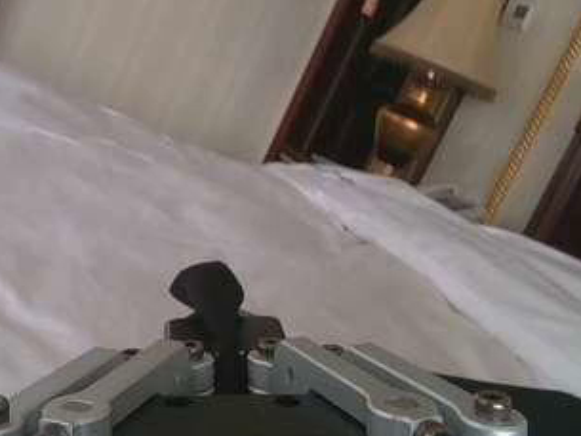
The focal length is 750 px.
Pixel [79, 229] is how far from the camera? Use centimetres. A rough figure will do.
Somewhere near 64 centimetres.
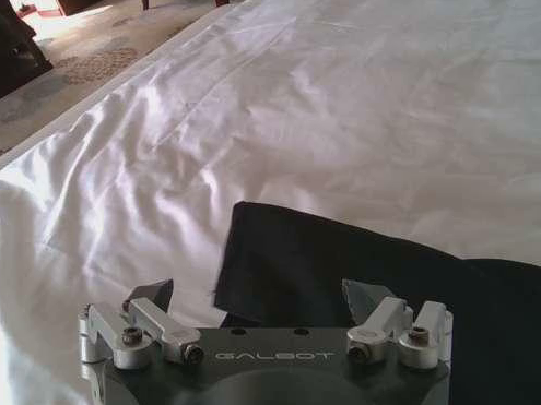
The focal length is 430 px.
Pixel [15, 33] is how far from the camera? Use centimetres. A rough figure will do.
Somewhere near 322 centimetres.
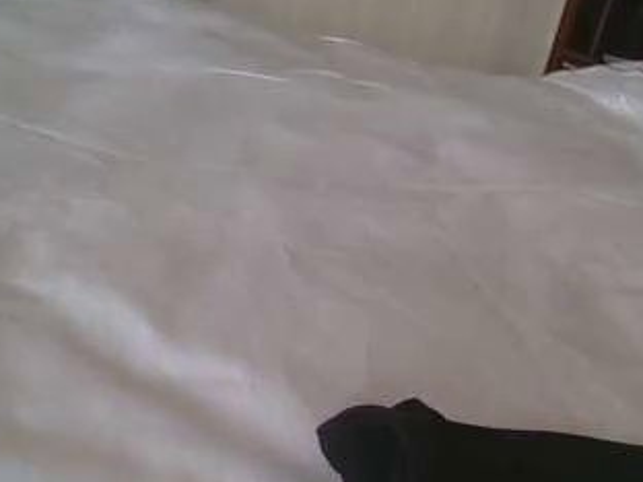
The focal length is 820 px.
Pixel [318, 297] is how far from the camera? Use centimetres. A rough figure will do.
Somewhere near 37 centimetres.
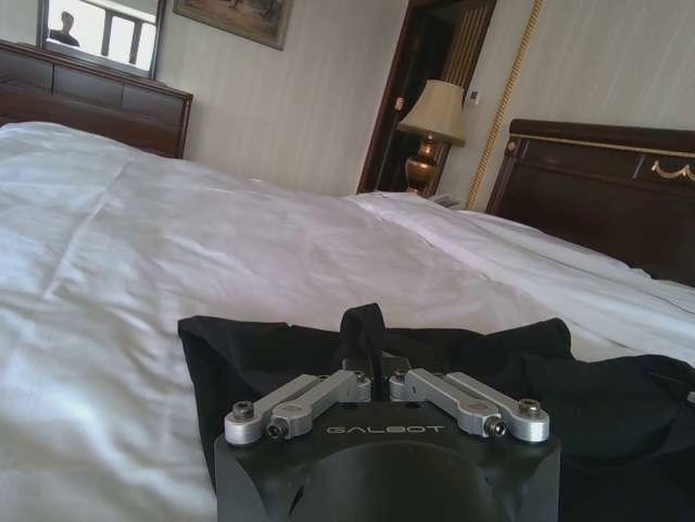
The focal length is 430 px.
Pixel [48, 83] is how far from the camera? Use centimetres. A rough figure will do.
Somewhere near 246 centimetres.
